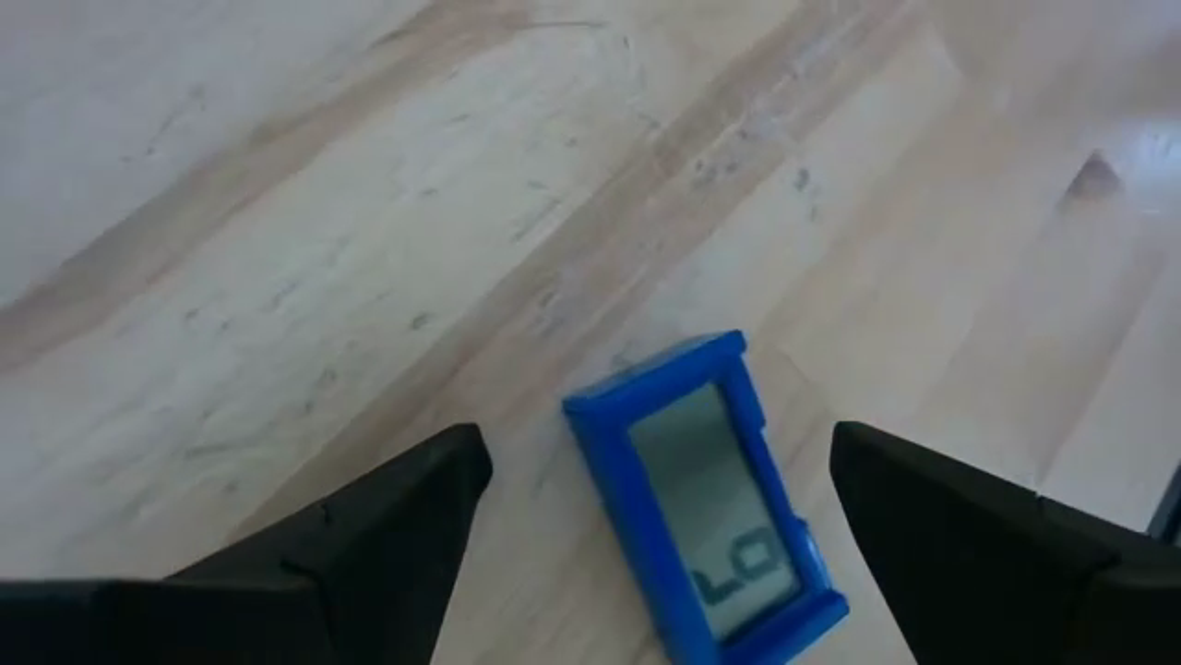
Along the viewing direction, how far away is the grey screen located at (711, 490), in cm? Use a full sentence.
Relative to the camera, the grey screen located at (711, 490) sits at a depth of 11cm.
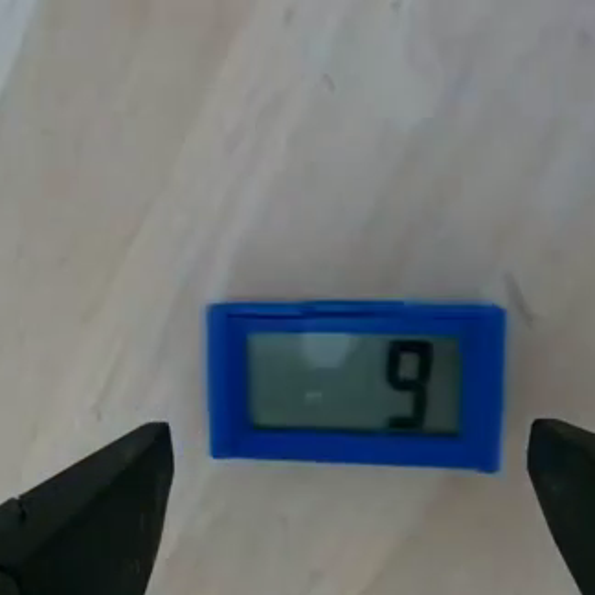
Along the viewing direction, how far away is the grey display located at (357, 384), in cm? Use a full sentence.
Relative to the camera, the grey display located at (357, 384) sits at a depth of 14cm.
